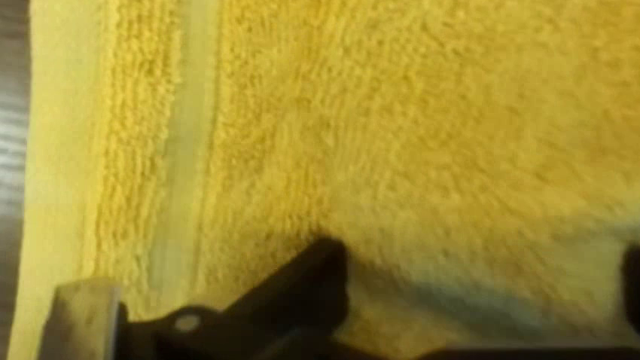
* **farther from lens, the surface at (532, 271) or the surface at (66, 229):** The surface at (66, 229)
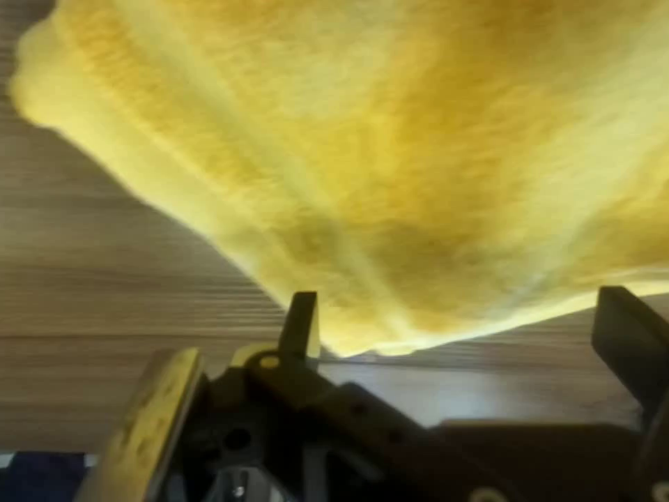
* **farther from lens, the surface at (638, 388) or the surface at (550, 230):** The surface at (550, 230)
